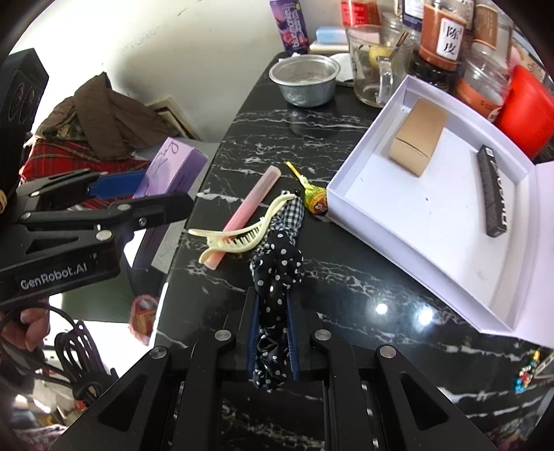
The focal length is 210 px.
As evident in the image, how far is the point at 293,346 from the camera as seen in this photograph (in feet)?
0.24

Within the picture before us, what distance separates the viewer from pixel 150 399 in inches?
1.59

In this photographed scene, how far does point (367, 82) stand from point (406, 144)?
0.11 metres

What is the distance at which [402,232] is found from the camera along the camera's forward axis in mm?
182

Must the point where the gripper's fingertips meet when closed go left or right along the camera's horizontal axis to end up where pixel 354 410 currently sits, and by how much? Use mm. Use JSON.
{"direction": "right", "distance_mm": 21}

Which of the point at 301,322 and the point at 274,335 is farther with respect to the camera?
the point at 274,335

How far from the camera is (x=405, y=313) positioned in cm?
16.3

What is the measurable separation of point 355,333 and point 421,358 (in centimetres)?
7.8

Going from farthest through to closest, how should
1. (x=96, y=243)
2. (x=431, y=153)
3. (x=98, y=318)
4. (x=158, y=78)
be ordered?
(x=98, y=318)
(x=158, y=78)
(x=431, y=153)
(x=96, y=243)

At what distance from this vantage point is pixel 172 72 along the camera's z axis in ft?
1.54

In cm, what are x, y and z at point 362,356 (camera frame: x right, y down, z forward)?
(3.3, 4.5, 6.6)

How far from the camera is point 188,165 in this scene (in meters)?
0.12

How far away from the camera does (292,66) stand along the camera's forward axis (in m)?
0.25

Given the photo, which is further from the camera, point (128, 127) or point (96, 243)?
point (128, 127)

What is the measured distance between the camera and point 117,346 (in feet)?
2.73

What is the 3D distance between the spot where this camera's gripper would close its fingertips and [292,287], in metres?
0.02

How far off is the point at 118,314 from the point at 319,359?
1155 millimetres

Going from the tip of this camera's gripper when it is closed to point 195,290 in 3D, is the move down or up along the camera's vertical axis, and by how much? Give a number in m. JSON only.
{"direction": "down", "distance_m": 0.025}

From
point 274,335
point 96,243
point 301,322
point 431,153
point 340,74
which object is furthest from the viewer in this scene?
point 340,74

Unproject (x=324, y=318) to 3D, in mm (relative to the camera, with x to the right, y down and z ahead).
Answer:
(47, 76, 183)

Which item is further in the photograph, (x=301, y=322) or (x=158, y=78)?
(x=158, y=78)

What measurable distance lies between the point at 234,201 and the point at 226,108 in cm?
54.0

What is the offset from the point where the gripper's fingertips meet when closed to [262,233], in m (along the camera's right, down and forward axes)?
(-0.011, -0.039, 0.067)

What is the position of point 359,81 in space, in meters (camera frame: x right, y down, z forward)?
(0.115, -0.207, 0.212)

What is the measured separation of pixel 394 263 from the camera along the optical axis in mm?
178

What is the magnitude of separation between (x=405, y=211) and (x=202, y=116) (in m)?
0.76
